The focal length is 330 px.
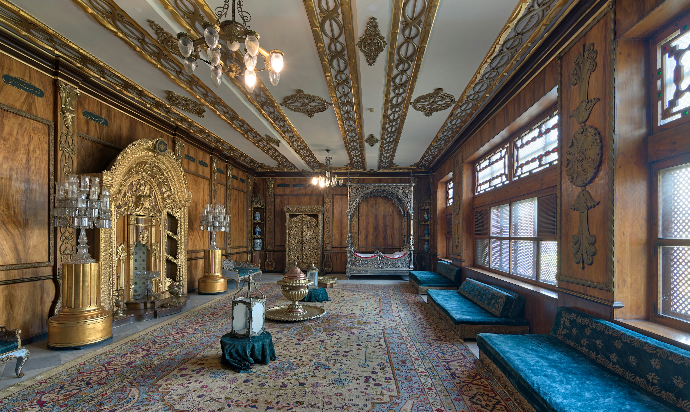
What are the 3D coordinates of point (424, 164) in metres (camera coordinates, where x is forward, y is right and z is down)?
(9.93, 2.42, -1.27)

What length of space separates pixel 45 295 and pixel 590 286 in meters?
5.99

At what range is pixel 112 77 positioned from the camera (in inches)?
178

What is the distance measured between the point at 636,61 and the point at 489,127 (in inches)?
112

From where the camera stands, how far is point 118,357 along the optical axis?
138 inches

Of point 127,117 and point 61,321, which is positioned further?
point 127,117

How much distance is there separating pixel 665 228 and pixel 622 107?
0.98 meters

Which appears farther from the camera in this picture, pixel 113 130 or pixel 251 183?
pixel 251 183

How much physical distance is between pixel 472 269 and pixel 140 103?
6.62 metres

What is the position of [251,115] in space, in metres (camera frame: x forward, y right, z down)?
(5.76, -1.66, -1.59)

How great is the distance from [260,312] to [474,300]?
3285mm

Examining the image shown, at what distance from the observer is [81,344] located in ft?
12.3

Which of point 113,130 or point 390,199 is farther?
point 390,199

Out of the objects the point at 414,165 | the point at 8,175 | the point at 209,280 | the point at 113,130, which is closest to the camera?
the point at 8,175

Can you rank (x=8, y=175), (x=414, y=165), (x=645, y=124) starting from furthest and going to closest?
(x=414, y=165), (x=8, y=175), (x=645, y=124)

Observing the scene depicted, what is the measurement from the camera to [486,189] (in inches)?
244

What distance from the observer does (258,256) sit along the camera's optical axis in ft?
36.2

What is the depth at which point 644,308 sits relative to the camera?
99.9 inches

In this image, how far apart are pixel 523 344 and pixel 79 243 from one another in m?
5.02

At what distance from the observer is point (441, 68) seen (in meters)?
4.09

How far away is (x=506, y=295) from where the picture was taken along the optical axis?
13.5ft

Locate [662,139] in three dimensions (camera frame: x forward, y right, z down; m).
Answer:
(2.40, 2.34, -0.49)

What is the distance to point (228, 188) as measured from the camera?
30.0 feet
